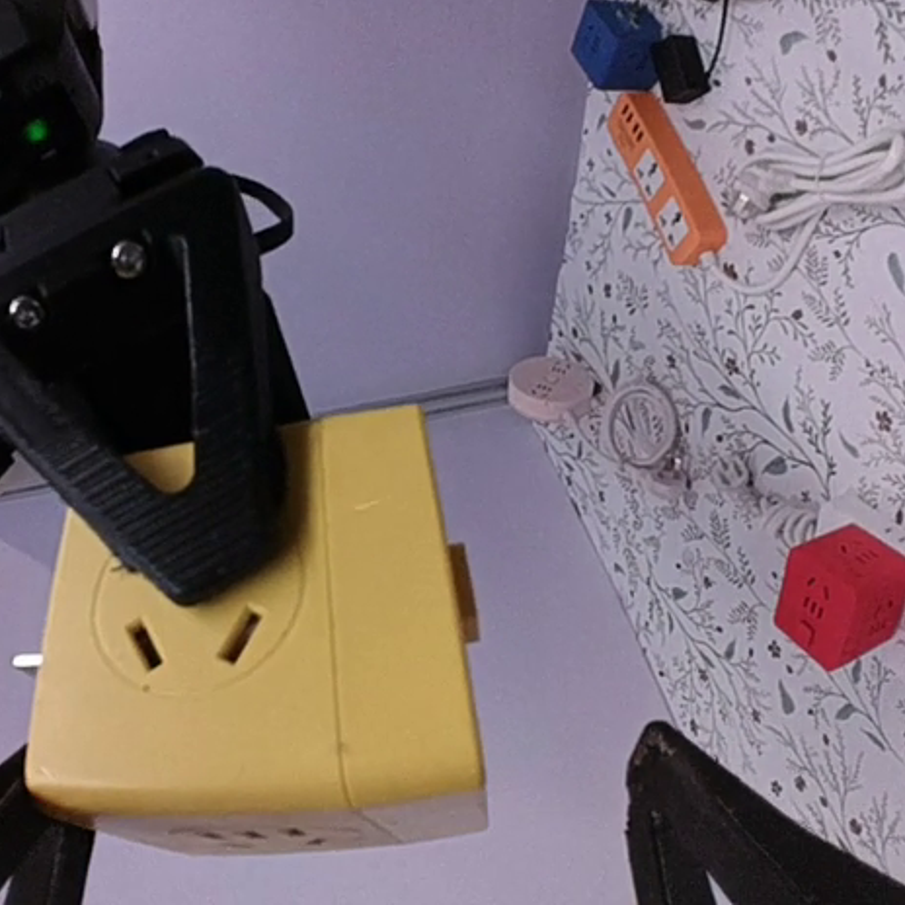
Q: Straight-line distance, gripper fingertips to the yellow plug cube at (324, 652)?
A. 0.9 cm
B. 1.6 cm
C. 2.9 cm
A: C
